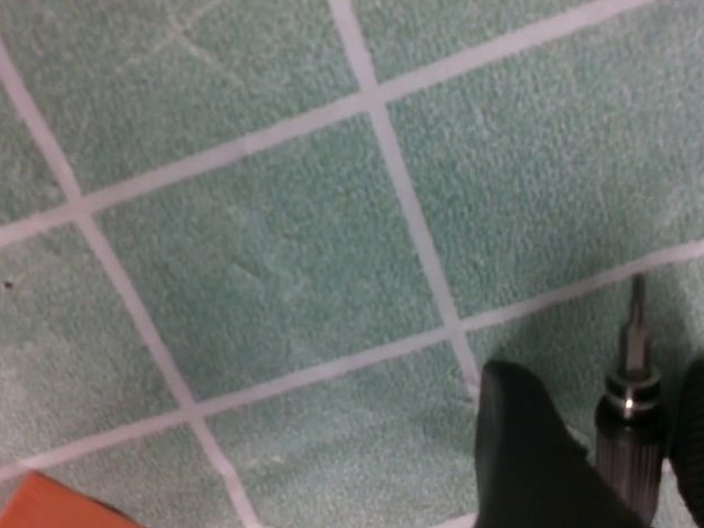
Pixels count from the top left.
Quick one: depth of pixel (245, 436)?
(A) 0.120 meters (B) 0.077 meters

(A)

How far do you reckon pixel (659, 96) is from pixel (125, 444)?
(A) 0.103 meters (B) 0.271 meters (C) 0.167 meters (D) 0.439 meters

(A)

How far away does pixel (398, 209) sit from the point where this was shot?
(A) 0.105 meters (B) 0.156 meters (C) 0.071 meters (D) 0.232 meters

(A)

